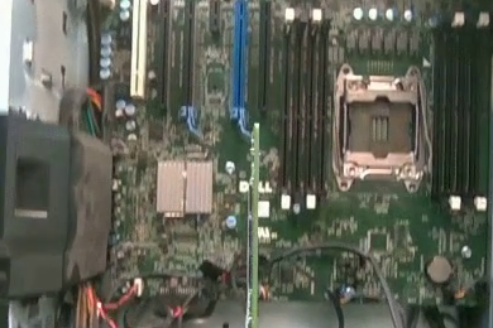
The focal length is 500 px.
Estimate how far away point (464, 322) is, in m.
0.42
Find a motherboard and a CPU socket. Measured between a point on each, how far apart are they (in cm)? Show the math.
Motherboard: at (345, 48), depth ~ 40.9 cm
CPU socket: at (382, 141), depth ~ 40.5 cm
Gap in the image plane ~ 8.3 cm
Depth gap = 40.9 - 40.5 = 0.4 cm
Total distance = sqrt(gap in the image plane**2 + depth gap**2) = sqrt(8.3**2 + 0.4**2) = 8.3 cm
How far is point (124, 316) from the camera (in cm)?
40.0
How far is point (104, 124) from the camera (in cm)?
38.9
